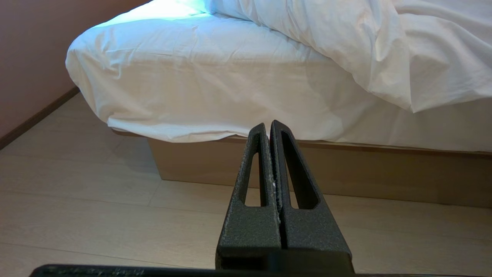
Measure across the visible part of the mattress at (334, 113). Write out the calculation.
Actual span ~ 111.3 cm
Edge pixels: (70, 45), (477, 151)
Span in the image = sqrt((477 - 70)**2 + (151 - 45)**2) = 421 px
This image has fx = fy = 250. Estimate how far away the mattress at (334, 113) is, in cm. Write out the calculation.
Depth = focal length * actual span / span in the image = 250 * 111.3 / 421 = 66.1 cm
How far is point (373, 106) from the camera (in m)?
0.618
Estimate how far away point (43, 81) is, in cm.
140.2
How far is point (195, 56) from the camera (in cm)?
63.0
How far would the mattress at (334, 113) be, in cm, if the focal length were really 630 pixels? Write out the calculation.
Depth = focal length * actual span / span in the image = 630 * 111.3 / 421 = 166.6 cm
